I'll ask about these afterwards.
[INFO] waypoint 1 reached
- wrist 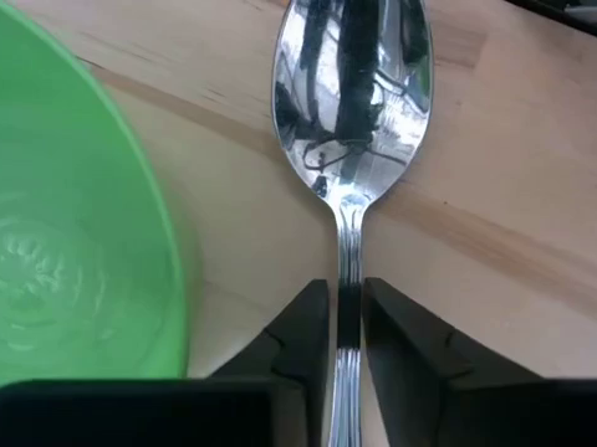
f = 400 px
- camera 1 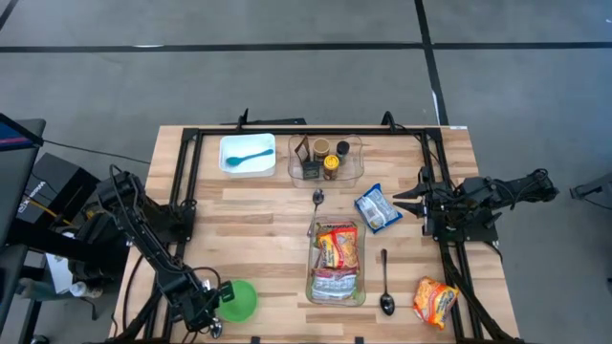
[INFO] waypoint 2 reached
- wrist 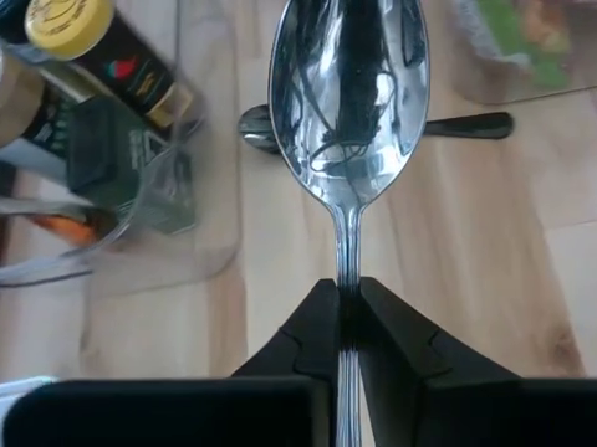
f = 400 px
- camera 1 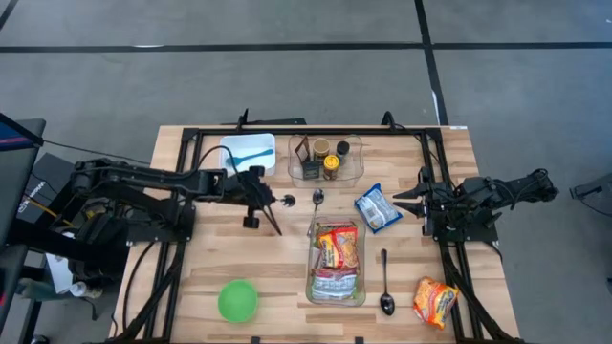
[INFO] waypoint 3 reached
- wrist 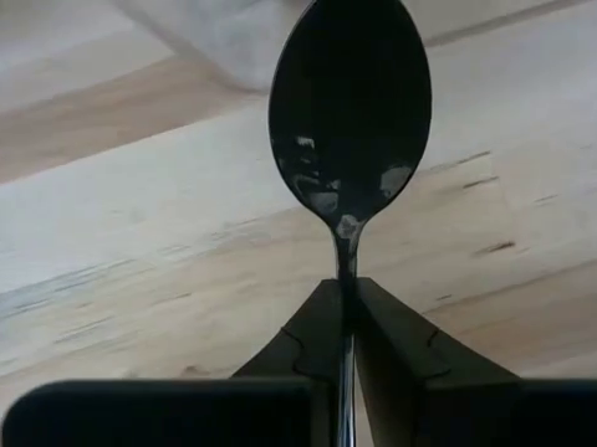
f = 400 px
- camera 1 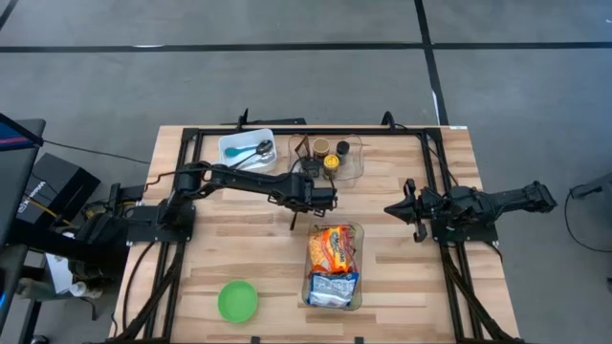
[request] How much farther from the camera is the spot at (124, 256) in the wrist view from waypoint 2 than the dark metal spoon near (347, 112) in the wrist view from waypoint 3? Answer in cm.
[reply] 20.7
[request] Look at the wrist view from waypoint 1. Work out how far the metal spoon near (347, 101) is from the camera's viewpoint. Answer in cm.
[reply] 10.0
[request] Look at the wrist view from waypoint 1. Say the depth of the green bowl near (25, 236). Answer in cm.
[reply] 11.0
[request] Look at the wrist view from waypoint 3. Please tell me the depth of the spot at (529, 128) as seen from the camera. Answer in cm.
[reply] 15.3
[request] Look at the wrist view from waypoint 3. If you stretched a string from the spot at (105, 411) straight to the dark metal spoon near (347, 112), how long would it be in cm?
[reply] 7.6
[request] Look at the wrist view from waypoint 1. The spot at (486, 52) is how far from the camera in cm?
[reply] 10.4
